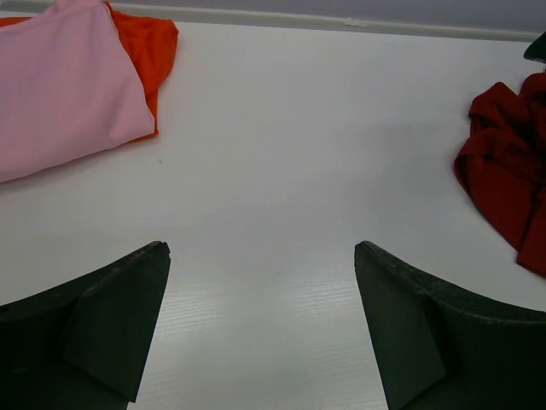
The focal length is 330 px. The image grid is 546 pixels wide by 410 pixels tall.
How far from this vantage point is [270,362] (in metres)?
0.352

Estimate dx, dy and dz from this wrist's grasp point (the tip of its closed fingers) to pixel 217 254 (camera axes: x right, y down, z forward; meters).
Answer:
(-0.060, 0.035, 0.235)

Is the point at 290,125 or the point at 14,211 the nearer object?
the point at 14,211

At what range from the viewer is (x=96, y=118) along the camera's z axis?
0.369m

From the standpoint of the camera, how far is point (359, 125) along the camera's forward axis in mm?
487

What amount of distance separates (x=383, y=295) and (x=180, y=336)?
291 mm

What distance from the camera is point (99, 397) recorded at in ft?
0.298

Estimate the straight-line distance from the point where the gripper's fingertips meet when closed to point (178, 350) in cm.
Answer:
25.0

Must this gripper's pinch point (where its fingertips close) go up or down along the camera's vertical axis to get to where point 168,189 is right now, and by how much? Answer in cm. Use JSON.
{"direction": "up", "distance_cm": 4.1}

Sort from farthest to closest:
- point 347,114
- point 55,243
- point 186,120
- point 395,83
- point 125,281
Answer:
point 395,83, point 347,114, point 186,120, point 55,243, point 125,281

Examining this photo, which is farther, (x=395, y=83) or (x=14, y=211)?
(x=395, y=83)

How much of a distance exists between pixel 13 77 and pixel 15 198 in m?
0.132

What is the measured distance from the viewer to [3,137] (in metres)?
0.341

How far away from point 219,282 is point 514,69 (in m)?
0.632

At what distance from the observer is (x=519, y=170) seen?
0.496 meters

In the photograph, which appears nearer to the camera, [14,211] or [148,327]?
[148,327]

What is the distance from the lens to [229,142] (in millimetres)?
441

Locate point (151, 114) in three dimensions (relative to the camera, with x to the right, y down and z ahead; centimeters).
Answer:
(-14.9, -11.4, 40.0)

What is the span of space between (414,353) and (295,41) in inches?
21.08

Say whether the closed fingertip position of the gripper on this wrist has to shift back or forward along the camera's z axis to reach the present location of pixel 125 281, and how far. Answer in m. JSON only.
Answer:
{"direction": "back", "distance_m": 0.043}

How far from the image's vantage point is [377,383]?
36.1 cm

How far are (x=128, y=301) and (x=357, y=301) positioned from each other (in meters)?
0.327

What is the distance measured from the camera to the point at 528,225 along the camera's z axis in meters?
0.467

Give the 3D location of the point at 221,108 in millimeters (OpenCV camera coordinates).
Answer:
(-74, -140, 459)

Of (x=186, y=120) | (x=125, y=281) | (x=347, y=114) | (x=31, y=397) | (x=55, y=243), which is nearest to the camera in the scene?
(x=31, y=397)

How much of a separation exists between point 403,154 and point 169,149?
0.325 metres

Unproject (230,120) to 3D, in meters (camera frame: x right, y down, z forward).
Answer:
(-0.061, -0.121, 0.454)
